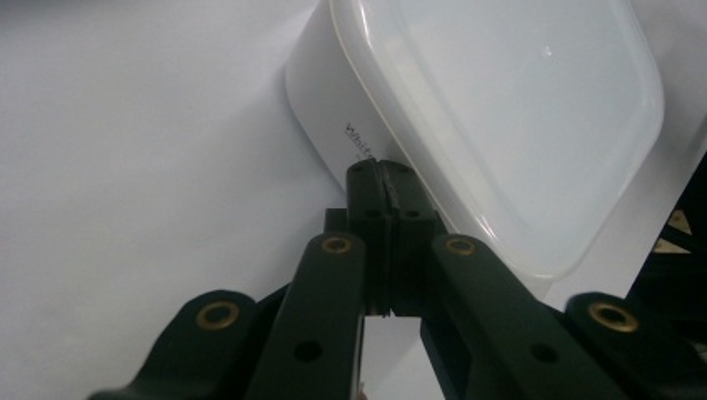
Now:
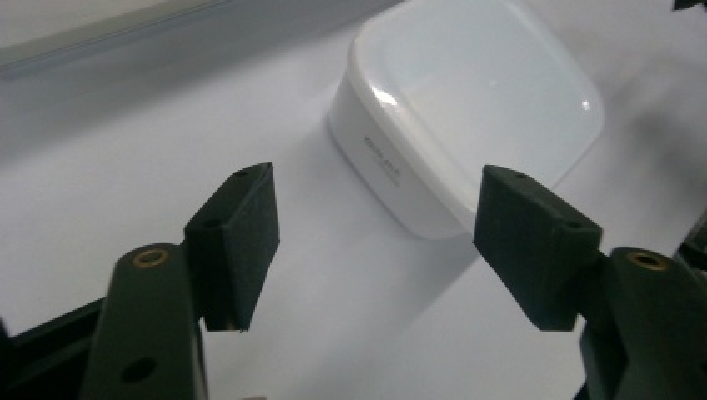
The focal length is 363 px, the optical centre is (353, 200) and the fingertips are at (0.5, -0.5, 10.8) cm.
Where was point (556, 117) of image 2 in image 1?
[615, 118]
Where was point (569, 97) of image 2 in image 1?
[628, 88]
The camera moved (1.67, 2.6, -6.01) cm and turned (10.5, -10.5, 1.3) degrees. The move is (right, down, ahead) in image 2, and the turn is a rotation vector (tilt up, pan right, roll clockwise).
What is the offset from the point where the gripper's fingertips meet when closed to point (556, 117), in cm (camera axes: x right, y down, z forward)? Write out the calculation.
In image 1: (615, 118)
Lens distortion: small
Corrected for the turn = (615, 118) rotated by (-10.5, 10.5, -1.3) degrees = (721, 171)
Shift in x = 721 - 556 = 165 px
Pixels from centre = 721 - 353 = 368 px
Depth = (focal length · move right - pixels from centre · move ahead) / shift = (363 · 1.67 - 368 · (-6.01)) / 165 = (606.21 - (-2211.68)) / 165 = 2817.89 / 165 = 17.1 cm
Right of the camera = (x - centre x) · depth / focal length = (556 - 353) · 17.1 / 363 = 9.6 cm
Down from the camera = (y - centre y) · depth / focal length = (117 - 200) · 17.1 / 363 = -3.9 cm
From the fingertips = (right, down, depth) - fingertips = (9.6, -3.9, 17.1) - (0.5, -0.5, 10.8) = (9.1, -3.4, 6.3) cm
Is that point where the fingertips would close? no
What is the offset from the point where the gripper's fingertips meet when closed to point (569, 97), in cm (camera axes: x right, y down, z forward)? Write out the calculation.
In image 1: (628, 88)
Lens distortion: small
Corrected for the turn = (628, 88) rotated by (-10.5, 10.5, -1.3) degrees = (732, 137)
Shift in x = 732 - 569 = 163 px
Pixels from centre = 732 - 353 = 379 px
Depth = (focal length · move right - pixels from centre · move ahead) / shift = (363 · 1.67 - 379 · (-6.01)) / 163 = (606.21 - (-2277.79)) / 163 = 2884 / 163 = 17.7 cm
Right of the camera = (x - centre x) · depth / focal length = (569 - 353) · 17.7 / 363 = 10.5 cm
Down from the camera = (y - centre y) · depth / focal length = (97 - 200) · 17.7 / 363 = -5.0 cm
From the fingertips = (right, down, depth) - fingertips = (10.5, -5.0, 17.7) - (0.5, -0.5, 10.8) = (10.0, -4.5, 6.9) cm
Is that point where the fingertips would close? no
